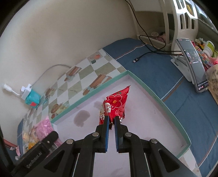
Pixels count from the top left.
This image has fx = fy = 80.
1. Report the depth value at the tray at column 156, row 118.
6.1 in or so.
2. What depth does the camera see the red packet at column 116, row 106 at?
The depth is 5.5 in.
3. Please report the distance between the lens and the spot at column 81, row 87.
The depth is 11.3 in.
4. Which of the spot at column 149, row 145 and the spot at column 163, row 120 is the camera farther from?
I'd go with the spot at column 163, row 120.
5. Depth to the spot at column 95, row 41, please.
Close to 14.7 in.
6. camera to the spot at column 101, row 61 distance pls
Its depth is about 13.0 in.
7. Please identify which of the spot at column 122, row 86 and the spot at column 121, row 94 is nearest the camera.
The closer one is the spot at column 121, row 94.
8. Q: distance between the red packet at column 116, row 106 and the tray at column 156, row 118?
Roughly 3.7 in.
